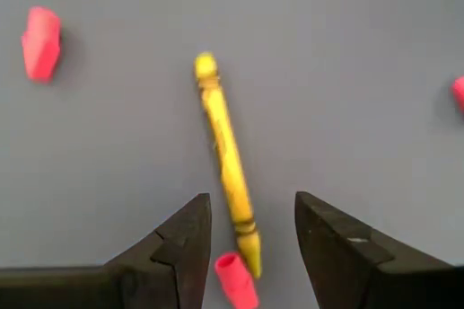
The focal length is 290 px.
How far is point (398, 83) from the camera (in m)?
0.153
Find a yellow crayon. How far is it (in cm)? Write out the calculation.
Location: (205, 66)
Edges: (201, 53), (257, 277)
Apparent size = √((257 − 201)² + (277 − 53)²) = 231 px
Actual size ≈ 10.2 cm
Distance from the camera = focal length × actual size / apparent size = 290 × 10.2 / 231 = 12.8 cm
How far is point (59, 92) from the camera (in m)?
0.128
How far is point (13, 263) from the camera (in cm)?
11.5
